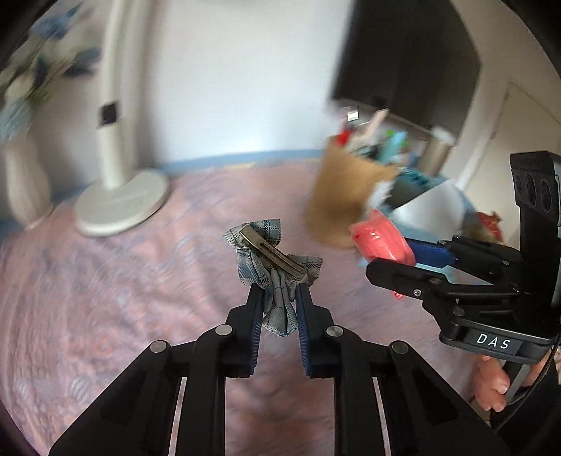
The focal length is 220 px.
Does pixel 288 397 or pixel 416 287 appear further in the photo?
pixel 288 397

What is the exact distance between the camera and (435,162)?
41.7cm

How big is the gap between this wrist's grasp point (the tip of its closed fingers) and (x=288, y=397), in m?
0.100

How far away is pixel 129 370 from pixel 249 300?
6.8 centimetres

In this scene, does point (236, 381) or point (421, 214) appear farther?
point (421, 214)

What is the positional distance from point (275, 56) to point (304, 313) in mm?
440

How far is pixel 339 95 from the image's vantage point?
1.101ft

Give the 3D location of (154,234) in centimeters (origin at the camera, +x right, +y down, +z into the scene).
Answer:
(-15.0, 0.1, 23.0)

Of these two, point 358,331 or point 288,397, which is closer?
point 288,397

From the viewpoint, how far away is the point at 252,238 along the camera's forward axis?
0.456ft

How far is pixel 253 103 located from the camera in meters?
0.374

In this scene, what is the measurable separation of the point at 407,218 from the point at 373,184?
0.077 m

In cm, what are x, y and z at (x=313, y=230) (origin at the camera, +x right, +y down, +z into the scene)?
(4.7, -0.4, 27.9)

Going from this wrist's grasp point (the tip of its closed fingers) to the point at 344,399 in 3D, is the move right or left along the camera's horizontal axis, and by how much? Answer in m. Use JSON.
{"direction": "right", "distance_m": 0.019}

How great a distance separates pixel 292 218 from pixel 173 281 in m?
0.178

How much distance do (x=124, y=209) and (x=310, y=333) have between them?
0.270 metres

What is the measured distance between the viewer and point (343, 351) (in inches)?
2.67

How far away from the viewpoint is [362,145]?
203mm

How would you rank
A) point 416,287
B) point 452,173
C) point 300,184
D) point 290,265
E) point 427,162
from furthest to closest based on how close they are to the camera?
point 452,173 > point 427,162 > point 300,184 > point 290,265 > point 416,287

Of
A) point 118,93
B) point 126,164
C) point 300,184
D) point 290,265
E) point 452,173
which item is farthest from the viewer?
point 452,173

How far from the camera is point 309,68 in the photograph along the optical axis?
36.2 centimetres

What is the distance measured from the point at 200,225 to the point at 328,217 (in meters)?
0.158

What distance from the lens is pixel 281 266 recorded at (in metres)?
0.135

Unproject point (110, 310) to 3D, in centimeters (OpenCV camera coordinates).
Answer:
(-16.3, 7.5, 15.3)

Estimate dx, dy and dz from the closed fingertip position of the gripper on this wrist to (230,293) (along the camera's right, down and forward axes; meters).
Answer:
(-0.046, 0.024, 0.071)

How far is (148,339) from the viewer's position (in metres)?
0.147

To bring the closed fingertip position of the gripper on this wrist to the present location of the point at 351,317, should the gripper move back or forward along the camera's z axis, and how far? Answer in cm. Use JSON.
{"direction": "forward", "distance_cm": 7.5}
